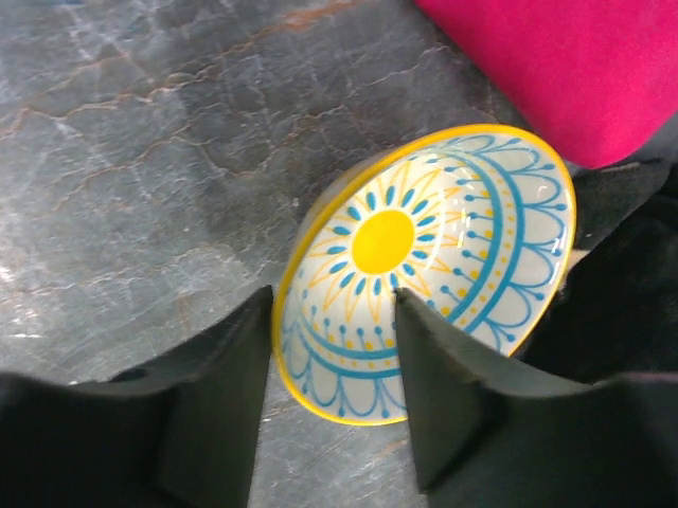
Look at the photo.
Prompt: How far does the yellow sun-patterned bowl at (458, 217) sit to either side of the jaws?
Response: About 5.3 cm to the right, I think.

Prompt: Please tell me the depth of the yellow sun-patterned bowl as seen from the camera.
Response: The camera is 17.8 cm from the yellow sun-patterned bowl.

